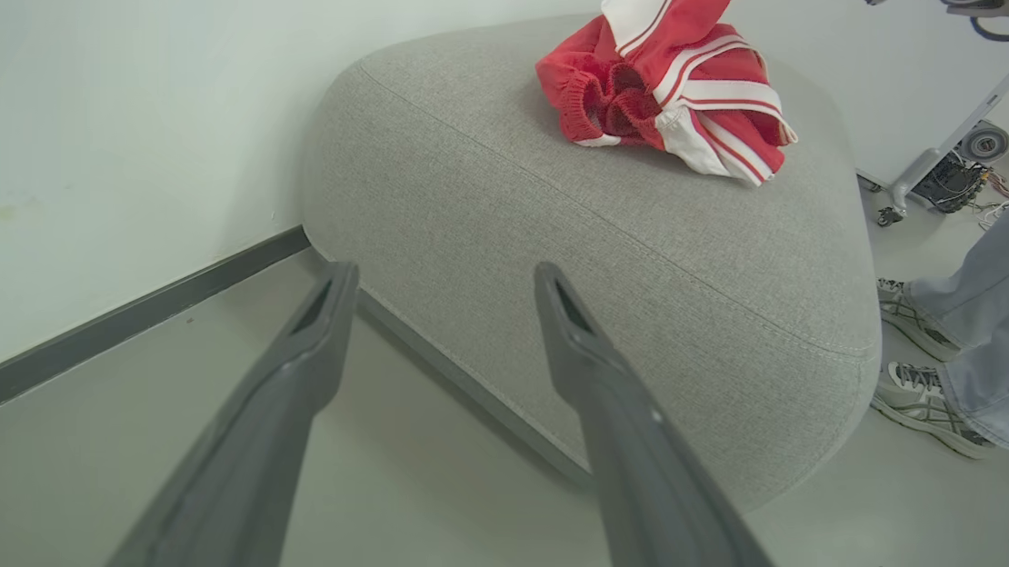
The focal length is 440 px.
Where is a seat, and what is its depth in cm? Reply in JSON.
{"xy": [584, 240], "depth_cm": 34.7}
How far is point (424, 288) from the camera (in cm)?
44.4
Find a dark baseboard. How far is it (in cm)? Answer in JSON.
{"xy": [84, 349], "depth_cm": 45.8}
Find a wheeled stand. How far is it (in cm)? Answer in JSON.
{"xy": [908, 181], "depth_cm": 139.3}
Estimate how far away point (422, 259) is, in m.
0.429
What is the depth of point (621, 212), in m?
0.347
